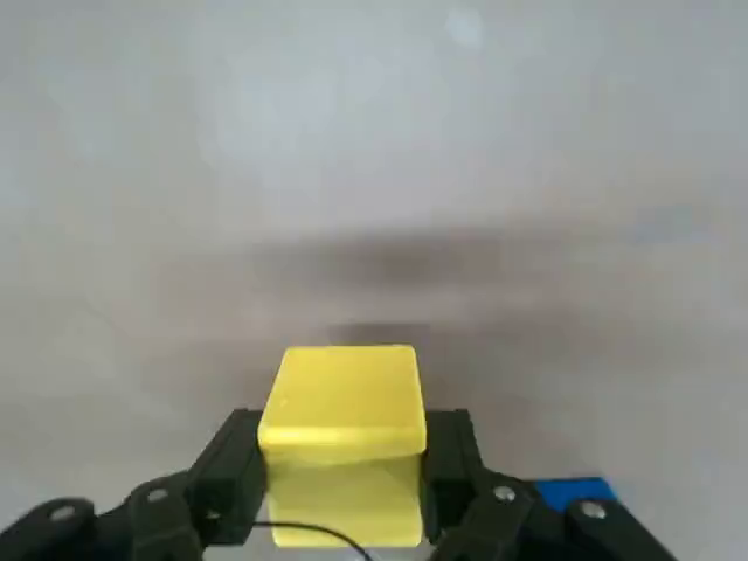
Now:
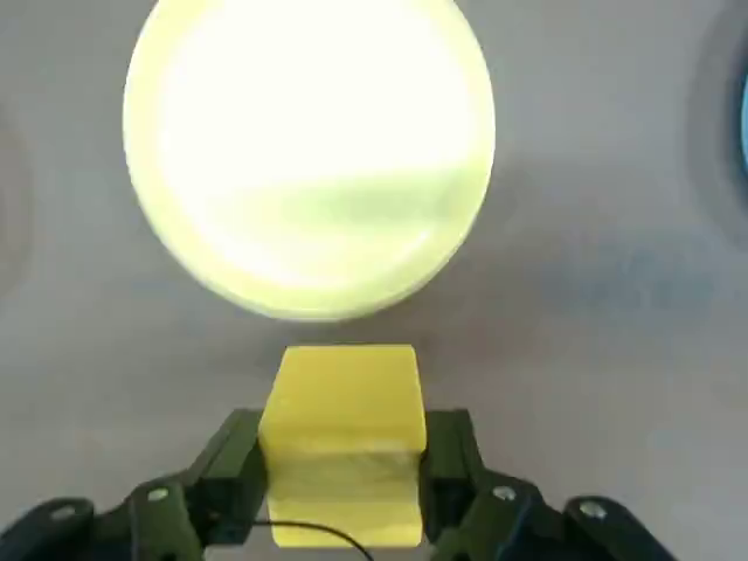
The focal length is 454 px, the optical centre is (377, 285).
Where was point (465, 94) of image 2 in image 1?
out of view
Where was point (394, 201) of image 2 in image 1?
out of view
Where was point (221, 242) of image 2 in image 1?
out of view
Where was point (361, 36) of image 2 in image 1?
out of view
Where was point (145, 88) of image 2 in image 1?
out of view
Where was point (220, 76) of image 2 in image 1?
out of view
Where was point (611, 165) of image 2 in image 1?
out of view
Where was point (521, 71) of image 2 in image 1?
out of view
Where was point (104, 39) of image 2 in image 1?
out of view
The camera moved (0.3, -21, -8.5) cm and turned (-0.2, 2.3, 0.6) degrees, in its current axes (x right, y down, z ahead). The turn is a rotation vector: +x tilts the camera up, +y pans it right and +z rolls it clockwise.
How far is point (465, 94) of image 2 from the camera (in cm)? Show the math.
Same point in image 1: out of view, so can't triangulate
Estimated depth ≈ 23.0 cm
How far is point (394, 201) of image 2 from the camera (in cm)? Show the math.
Same point in image 1: out of view, so can't triangulate
Estimated depth ≈ 24.8 cm
